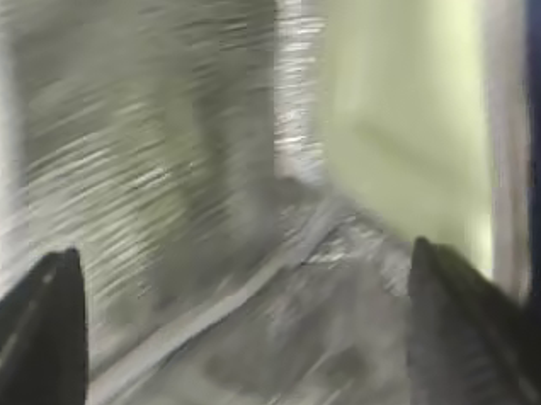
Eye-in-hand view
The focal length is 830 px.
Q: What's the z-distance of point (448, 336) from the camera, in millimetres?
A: 101mm.
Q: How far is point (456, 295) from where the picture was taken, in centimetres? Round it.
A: 10cm.
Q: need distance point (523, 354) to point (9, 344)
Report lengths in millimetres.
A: 54mm.
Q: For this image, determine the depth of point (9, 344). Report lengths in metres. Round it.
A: 0.09m.
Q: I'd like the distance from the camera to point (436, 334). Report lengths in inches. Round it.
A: 4in.
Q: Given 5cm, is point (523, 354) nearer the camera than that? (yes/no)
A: No.
